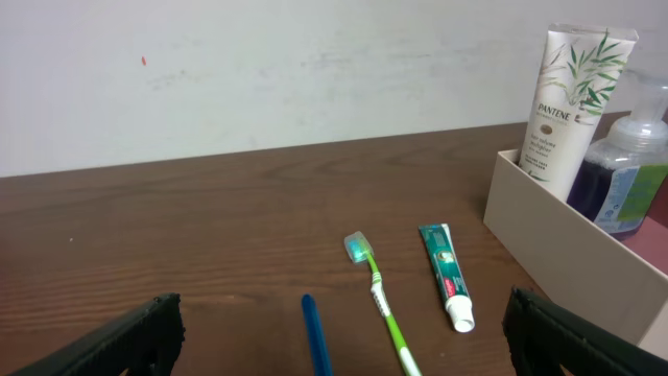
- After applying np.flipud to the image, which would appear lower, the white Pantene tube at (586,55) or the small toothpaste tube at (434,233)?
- The white Pantene tube.
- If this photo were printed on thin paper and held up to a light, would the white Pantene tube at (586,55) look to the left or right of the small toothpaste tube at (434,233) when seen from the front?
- Right.
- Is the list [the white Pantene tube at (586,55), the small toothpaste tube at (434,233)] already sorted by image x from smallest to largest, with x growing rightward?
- No.
